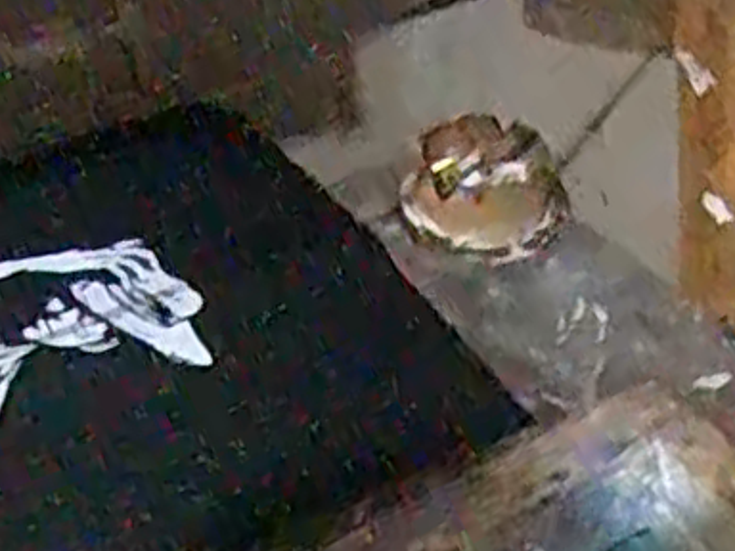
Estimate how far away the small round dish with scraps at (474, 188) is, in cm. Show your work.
Endpoints: (399, 194), (567, 194)
Real size ≈ 10.8 cm
Apparent size = 567 - 399 = 168 px
Focal length ≈ 1150 px
Depth = focal length · real size / apparent size = 1150 · 10.8 / 168 = 73.9 cm
